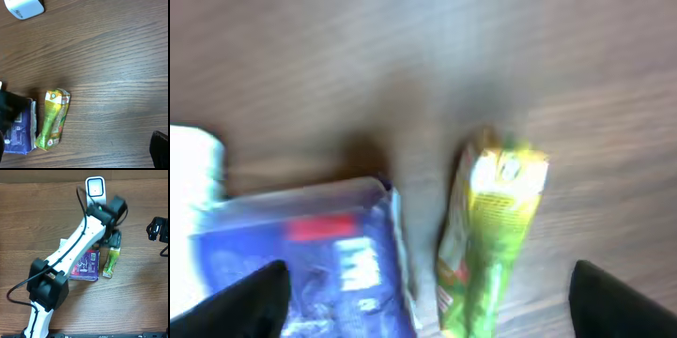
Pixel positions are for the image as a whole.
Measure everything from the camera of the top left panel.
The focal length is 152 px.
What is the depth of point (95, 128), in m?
0.360
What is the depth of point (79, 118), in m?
0.374
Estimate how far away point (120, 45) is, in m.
0.355
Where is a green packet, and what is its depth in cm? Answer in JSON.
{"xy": [52, 118], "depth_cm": 33.8}
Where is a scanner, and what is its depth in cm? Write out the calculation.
Pixel: (23, 7)
Endpoints: (8, 10), (44, 10)
Size in pixels = 44 - 8 = 36 px
Real size ~ 9.6 cm
Depth = focal length * real size / size in pixels = 152 * 9.6 / 36 = 40.5 cm
